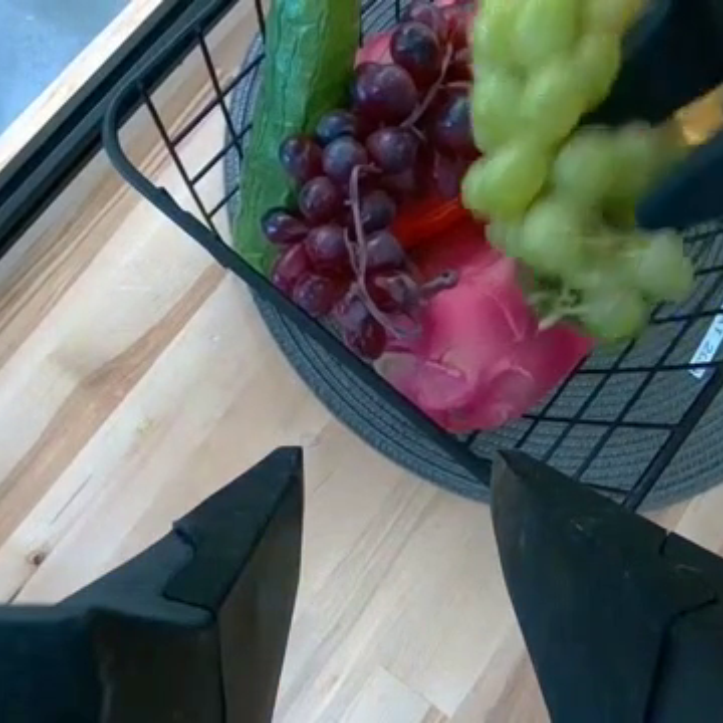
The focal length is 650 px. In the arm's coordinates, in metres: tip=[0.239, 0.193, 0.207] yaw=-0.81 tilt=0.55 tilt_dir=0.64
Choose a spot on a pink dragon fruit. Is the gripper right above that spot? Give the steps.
Pink dragon fruit: pixel (497, 332)
Spot straight below the gripper: (337, 493)
Error right in the picture ≈ 0.057 m
Error up in the picture ≈ 0.062 m
Picture right, in the arm's axes = (cos(yaw), sin(yaw)) = (cos(-0.81), sin(-0.81)) = (0.689, -0.724)
Picture up, in the arm's axes = (-sin(yaw), cos(yaw)) = (0.724, 0.689)
Move = error right * picture right + error up * picture up = 0.057 * (0.689, -0.724) + 0.062 * (0.724, 0.689) = (0.084, 0.001) m
Goal = tip + move = (0.239, 0.193) + (0.084, 0.001) = (0.323, 0.194) m
Distance to move = sqrt(0.084^2 + 0.001^2) = 0.084 m
Lined up (within 0.02 m)? 0.084 >= 0.02, so no
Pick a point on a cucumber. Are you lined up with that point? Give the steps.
Cucumber: pixel (300, 83)
Spot straight below the gripper: (337, 493)
Error right in the picture ≈ -0.021 m
Error up in the picture ≈ 0.152 m
Picture right, in the arm's axes = (cos(yaw), sin(yaw)) = (cos(-0.81), sin(-0.81)) = (0.689, -0.724)
Picture up, in the arm's axes = (-sin(yaw), cos(yaw)) = (0.724, 0.689)
Move = error right * picture right + error up * picture up = -0.021 * (0.689, -0.724) + 0.152 * (0.724, 0.689) = (0.096, 0.120) m
Goal = tip + move = (0.239, 0.193) + (0.096, 0.120) = (0.335, 0.313) m
Distance to move = sqrt(0.096^2 + 0.120^2) = 0.154 m
Lined up (within 0.02 m)? 0.154 >= 0.02, so no
